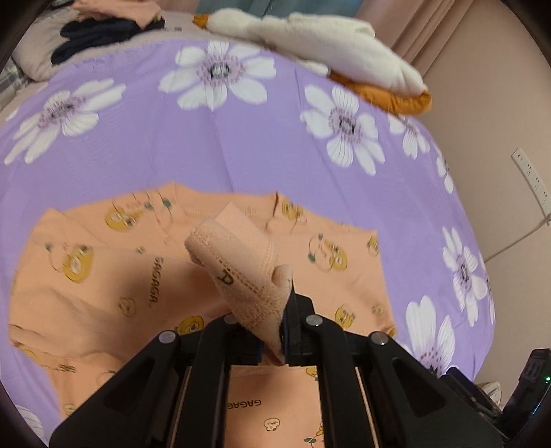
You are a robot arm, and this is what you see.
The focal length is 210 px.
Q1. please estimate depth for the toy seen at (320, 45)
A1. 0.398 meters

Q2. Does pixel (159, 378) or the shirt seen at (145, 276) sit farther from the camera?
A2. the shirt seen at (145, 276)

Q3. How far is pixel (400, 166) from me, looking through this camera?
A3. 0.454 meters

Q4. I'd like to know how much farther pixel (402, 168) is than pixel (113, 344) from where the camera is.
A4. 0.362 meters

